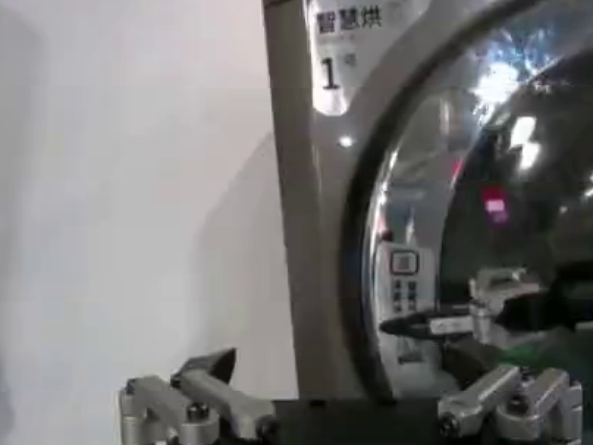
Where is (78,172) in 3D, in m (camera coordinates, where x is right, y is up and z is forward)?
(-0.569, 0.129, 1.309)

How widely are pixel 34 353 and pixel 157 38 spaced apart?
0.886 metres

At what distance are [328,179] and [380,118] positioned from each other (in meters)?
0.081

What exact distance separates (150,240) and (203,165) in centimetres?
24.0

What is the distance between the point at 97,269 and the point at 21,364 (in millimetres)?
318

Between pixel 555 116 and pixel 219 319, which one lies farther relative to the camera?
pixel 219 319

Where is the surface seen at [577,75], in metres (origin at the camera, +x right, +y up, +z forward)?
(0.275, 0.143, 0.462)

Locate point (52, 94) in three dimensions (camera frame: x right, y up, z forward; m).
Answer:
(-0.640, 0.334, 1.323)

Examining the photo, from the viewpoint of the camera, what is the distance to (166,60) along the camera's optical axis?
1.319 meters

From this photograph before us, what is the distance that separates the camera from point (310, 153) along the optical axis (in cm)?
49.7

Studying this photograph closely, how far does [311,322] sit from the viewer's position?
0.511 m

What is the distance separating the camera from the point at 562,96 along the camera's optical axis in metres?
0.464

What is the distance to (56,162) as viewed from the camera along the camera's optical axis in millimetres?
1312

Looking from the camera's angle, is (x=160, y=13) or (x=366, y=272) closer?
(x=366, y=272)

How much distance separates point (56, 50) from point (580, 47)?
1288mm

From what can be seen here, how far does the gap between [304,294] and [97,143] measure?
0.998 metres

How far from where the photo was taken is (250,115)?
4.272 ft

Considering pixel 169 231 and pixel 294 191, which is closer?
pixel 294 191

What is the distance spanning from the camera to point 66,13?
4.379 feet

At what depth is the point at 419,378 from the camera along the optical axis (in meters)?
0.455

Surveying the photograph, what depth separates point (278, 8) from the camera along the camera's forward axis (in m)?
0.515
